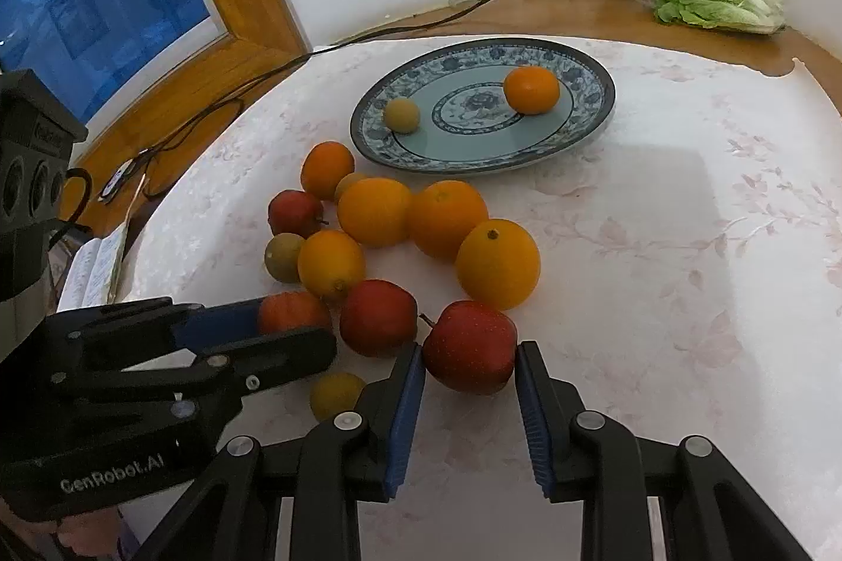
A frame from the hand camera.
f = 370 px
> Judging by depth from the camera, is the red apple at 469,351 farther or closer than the small yellow-green fruit at 403,116? Answer in JSON.
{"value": "closer"}
> Vertically in the image, from the red apple to the small yellow-green fruit at 403,116: up or down? Answer in JSON.
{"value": "up"}
> is a 4.7 cm opening between the fingers too small for the red apple? Answer in JSON.
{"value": false}
> If the gripper picked up the blue patterned plate at 469,132, would it bring it closer to the camera or farther from the camera to place it at the red apple? Answer in JSON.
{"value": "closer"}
> For moving the blue patterned plate at 469,132 to the red apple, state the direction in the image: up or down. Answer in JSON.
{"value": "down"}
